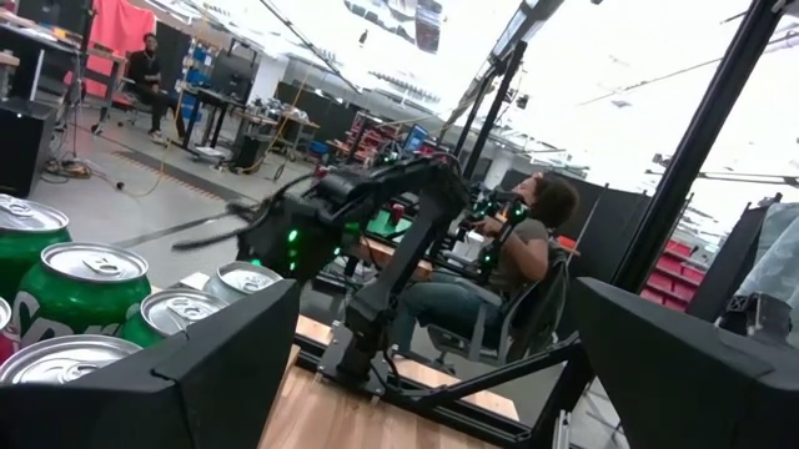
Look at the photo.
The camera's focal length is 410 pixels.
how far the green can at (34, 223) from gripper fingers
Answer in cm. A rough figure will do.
29 cm
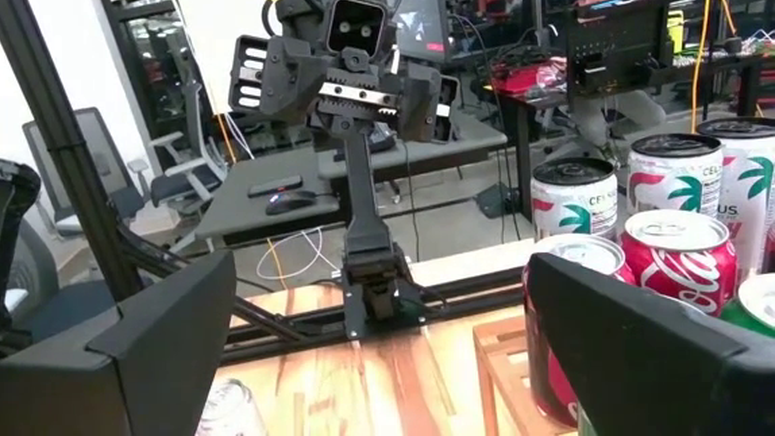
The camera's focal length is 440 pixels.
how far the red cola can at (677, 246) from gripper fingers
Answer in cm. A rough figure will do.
24 cm
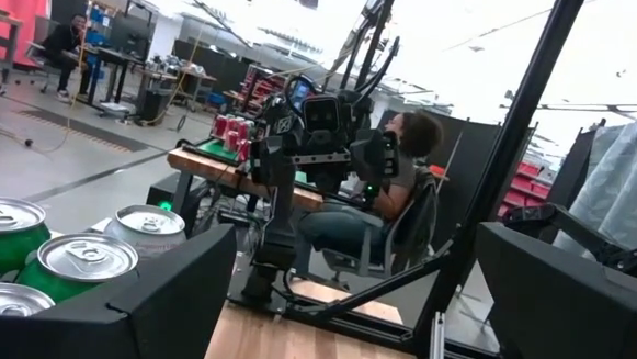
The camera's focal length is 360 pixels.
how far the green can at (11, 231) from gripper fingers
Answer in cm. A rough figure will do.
23 cm
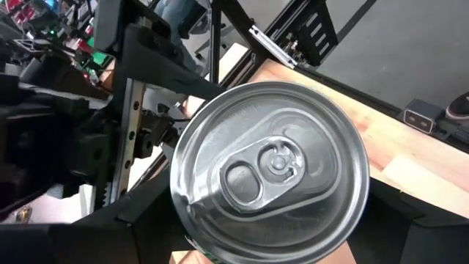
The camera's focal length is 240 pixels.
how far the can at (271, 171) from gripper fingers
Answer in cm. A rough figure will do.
3 cm
